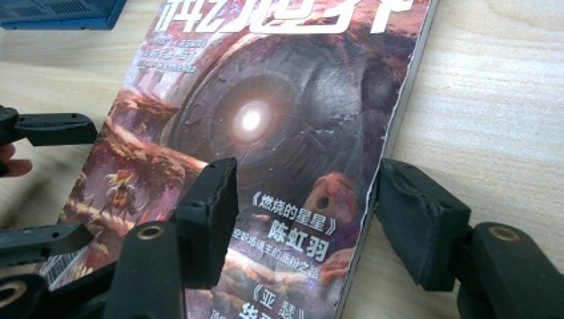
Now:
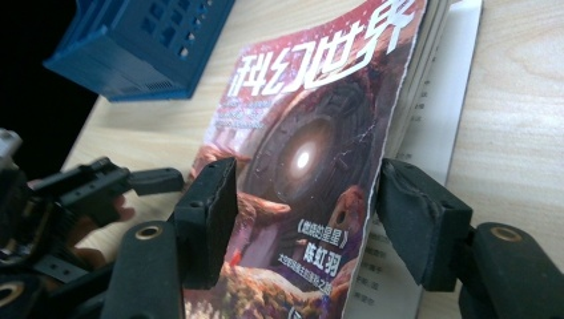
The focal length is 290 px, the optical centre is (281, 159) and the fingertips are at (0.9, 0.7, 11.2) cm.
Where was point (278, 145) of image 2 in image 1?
[215, 96]
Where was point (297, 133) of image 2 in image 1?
[240, 85]
